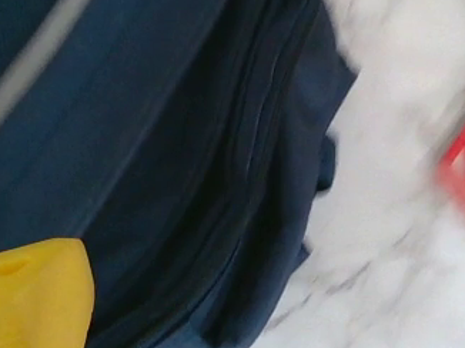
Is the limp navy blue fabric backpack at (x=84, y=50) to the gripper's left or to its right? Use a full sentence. Aligning the TCP with the limp navy blue fabric backpack requires a shift to the left.
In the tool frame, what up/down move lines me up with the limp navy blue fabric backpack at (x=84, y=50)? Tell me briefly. It's 2.2 cm down.
